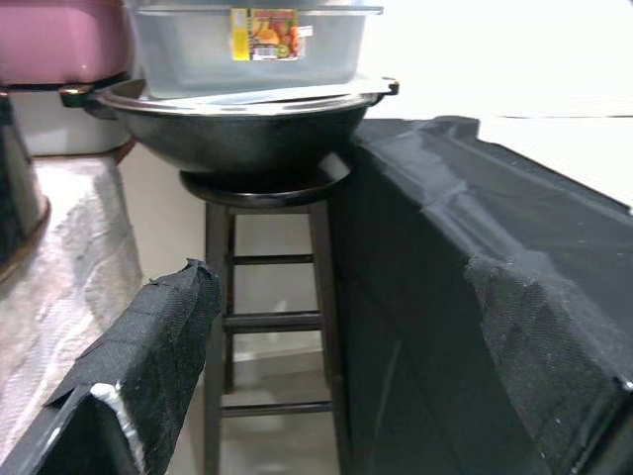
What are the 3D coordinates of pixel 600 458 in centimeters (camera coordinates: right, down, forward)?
(4.5, 3.5, 6.3)

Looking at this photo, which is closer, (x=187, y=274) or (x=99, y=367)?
(x=99, y=367)

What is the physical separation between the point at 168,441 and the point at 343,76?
1.740 feet

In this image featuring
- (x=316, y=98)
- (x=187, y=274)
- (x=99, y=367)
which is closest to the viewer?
(x=99, y=367)

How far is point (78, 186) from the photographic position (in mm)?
484

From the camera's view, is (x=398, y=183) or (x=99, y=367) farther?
(x=398, y=183)

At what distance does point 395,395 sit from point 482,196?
0.260m

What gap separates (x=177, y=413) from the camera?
0.254ft

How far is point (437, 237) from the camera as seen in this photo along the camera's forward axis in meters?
0.372

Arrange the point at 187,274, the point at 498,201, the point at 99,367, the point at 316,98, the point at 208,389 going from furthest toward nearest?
the point at 208,389, the point at 316,98, the point at 498,201, the point at 187,274, the point at 99,367

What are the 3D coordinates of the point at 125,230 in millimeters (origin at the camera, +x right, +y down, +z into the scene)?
(-286, -10, 590)

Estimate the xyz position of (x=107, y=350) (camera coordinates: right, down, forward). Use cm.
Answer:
(-3.4, 1.8, 6.5)

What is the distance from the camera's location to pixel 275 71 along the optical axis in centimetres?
51.6

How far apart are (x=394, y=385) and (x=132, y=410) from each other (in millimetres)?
478

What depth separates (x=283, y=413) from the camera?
2.808ft

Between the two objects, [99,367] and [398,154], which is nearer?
[99,367]

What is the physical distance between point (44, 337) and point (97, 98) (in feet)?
1.017

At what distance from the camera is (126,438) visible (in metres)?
0.063

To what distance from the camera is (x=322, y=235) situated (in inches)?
24.60

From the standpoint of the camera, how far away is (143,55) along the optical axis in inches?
19.52

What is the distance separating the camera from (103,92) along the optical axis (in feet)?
1.681

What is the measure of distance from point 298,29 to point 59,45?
11.94 inches
